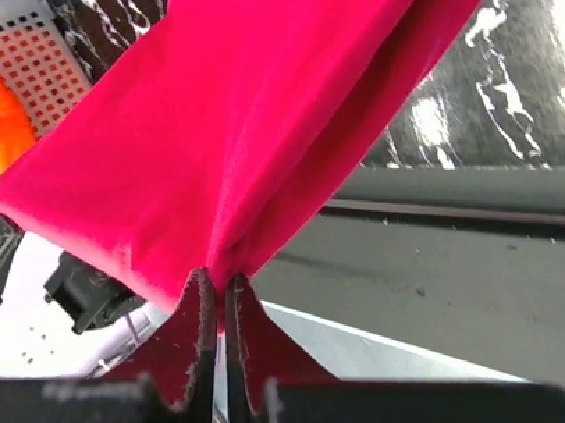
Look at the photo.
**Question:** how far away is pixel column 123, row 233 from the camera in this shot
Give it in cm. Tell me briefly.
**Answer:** I'd estimate 20.9 cm.

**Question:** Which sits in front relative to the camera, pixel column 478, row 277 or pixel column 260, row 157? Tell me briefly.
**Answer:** Pixel column 260, row 157 is the nearer one.

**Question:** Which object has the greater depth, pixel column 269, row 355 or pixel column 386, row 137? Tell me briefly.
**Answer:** It would be pixel column 386, row 137.

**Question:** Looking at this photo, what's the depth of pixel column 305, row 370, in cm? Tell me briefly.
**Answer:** Depth: 8.2 cm.

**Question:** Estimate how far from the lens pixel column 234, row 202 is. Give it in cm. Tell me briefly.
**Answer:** 15.5 cm from the camera.

